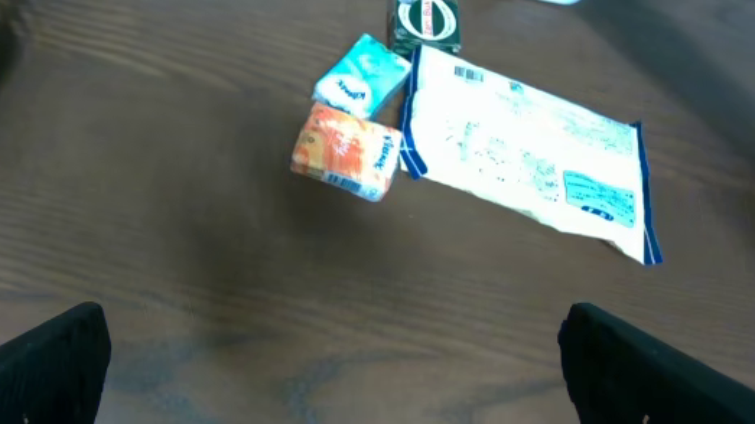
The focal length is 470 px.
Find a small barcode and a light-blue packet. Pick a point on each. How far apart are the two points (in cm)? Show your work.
Small barcode: at (467, 72), depth ≈ 38.4 cm
Light-blue packet: at (358, 85), depth ≈ 37.0 cm
Gap across the image ≈ 9.1 cm
Depth gap = 38.4 - 37.0 = 1.4 cm
Distance = √(gap across the image² + depth gap²) = √(9.1² + 1.4²) = 9.2 cm
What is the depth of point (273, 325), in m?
0.31
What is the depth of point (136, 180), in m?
0.33
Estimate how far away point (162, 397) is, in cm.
27.7
